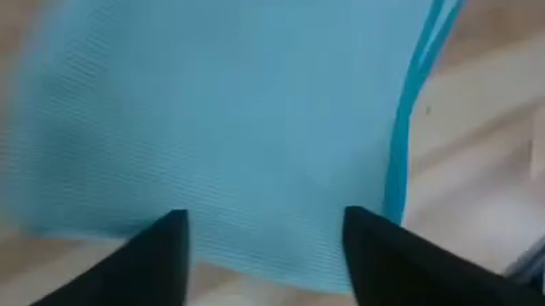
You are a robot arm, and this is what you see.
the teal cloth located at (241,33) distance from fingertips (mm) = 57
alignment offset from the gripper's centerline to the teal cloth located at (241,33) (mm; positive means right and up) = [-5, 42]
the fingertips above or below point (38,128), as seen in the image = below
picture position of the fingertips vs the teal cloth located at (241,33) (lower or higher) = lower
